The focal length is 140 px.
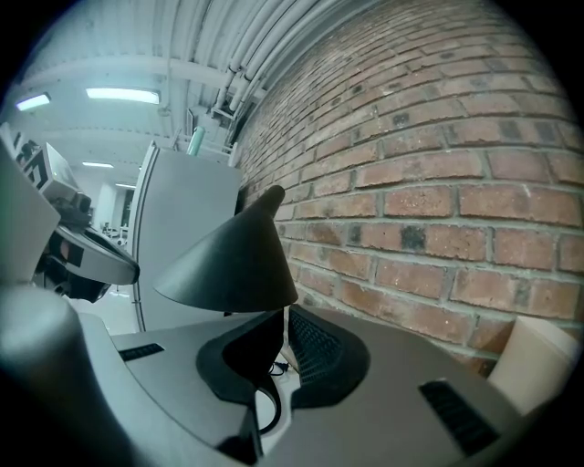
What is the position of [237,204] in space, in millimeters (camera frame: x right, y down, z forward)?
(-406, -223, 974)

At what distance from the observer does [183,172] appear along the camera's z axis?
55.4 centimetres

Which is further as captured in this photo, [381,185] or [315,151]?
[315,151]

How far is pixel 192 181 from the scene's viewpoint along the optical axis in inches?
23.14

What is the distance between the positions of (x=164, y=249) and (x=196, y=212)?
0.798 ft

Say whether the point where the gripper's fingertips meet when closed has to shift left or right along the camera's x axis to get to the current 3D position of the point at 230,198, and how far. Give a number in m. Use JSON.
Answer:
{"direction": "left", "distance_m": 0.338}

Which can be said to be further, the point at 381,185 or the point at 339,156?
the point at 339,156

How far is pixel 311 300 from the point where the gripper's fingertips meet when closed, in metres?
0.240

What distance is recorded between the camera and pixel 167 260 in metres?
0.539

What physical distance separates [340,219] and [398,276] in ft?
0.515

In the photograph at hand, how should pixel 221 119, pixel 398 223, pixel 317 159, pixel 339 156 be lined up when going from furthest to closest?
pixel 221 119 → pixel 317 159 → pixel 339 156 → pixel 398 223

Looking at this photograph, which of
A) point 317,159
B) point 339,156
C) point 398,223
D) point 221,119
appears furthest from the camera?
point 221,119

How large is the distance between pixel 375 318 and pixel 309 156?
1.442 feet

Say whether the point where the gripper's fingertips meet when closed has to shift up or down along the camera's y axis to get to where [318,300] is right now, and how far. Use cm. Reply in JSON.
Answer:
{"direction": "down", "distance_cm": 9.9}

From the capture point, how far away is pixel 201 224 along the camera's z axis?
63.5 cm

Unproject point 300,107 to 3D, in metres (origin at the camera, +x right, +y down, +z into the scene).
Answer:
(0.036, -0.552, 0.470)

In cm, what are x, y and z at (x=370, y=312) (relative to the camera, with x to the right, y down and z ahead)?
(13.7, 13.6, 20.3)

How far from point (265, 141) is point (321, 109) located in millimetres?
447

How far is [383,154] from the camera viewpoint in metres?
0.215

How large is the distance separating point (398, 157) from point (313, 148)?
10.27 inches

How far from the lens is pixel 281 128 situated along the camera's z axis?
57.6 cm

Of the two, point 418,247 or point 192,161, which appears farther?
point 192,161

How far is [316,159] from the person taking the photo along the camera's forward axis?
14.32 inches

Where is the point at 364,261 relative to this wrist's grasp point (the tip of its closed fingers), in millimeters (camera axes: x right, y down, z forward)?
(138, -5, 125)

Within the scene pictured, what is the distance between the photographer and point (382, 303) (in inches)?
7.55

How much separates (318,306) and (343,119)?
482mm

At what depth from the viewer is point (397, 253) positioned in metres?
0.188
